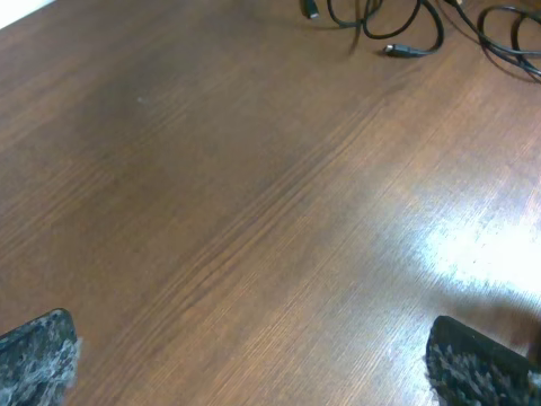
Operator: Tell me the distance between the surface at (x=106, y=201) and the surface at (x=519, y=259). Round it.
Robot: ~19 inches
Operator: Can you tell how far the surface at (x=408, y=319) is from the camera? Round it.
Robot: ~16 inches
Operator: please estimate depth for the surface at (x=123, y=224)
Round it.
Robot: ~15 inches
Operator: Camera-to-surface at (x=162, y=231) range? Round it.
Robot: ~15 inches
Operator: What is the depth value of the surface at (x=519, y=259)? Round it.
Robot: ~18 inches
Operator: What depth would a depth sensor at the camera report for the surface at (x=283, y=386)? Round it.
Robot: ~14 inches
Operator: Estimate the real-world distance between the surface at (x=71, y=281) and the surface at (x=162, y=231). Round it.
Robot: ~4 inches
